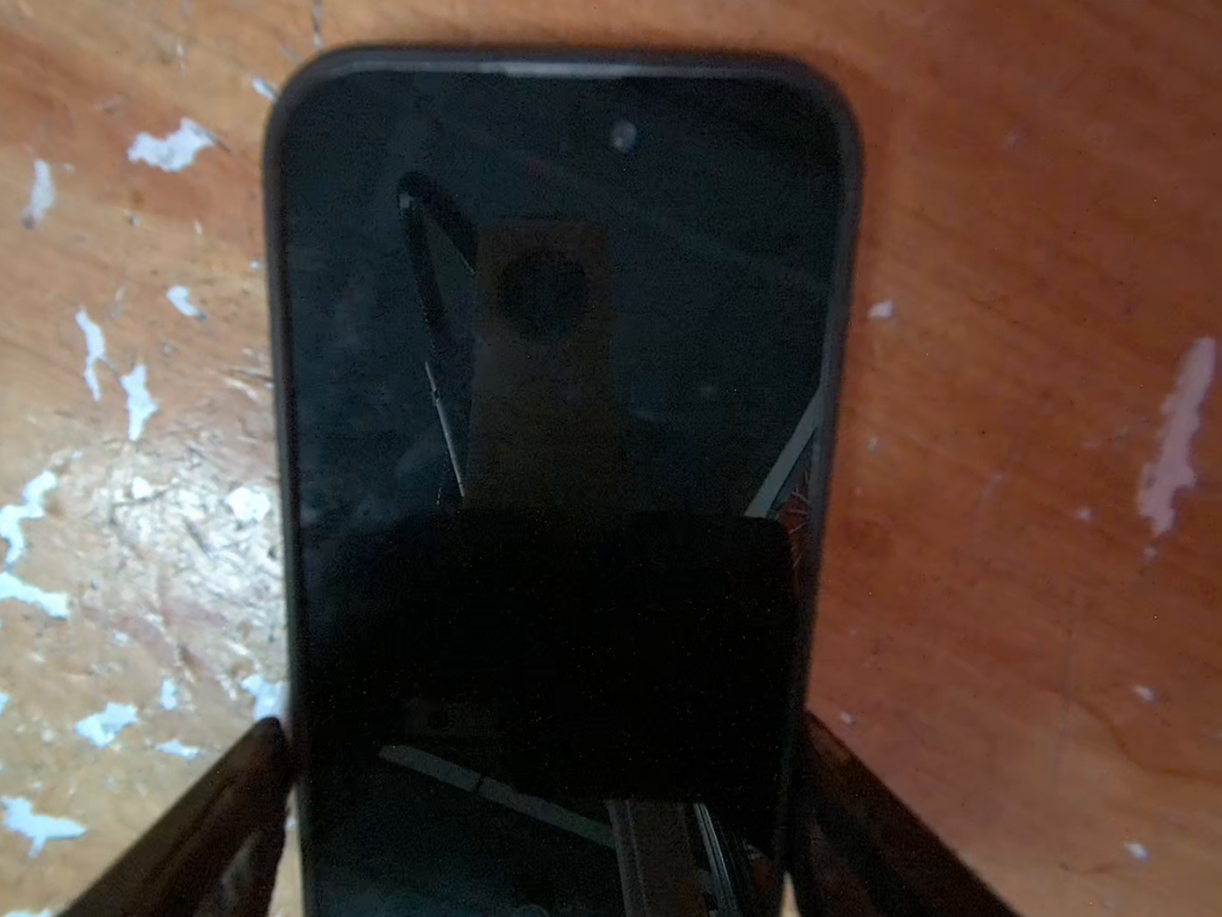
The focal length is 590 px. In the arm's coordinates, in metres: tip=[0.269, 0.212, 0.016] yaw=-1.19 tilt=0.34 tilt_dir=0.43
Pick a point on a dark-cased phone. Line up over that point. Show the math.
Dark-cased phone: pixel (560, 307)
Where the gripper would land: (540, 747)
Offset right in the picture ≈ 0.002 m
Offset up in the picture ≈ 0.065 m
Picture right, in the arm's axes = (cos(yaw), sin(yaw)) = (cos(-1.19), sin(-1.19)) = (0.372, -0.928)
Picture up, in the arm's axes = (-sin(yaw), cos(yaw)) = (0.928, 0.372)
Move = offset right × picture right + offset up × picture up = 0.002 × (0.372, -0.928) + 0.065 × (0.928, 0.372) = (0.061, 0.022) m
Goal = tip + move = (0.269, 0.212) + (0.061, 0.022) = (0.330, 0.234) m
Length of the move = √(0.061² + 0.022²) = 0.065 m
Lined up already (within 0.02 m)? 0.065 ≥ 0.02, so no
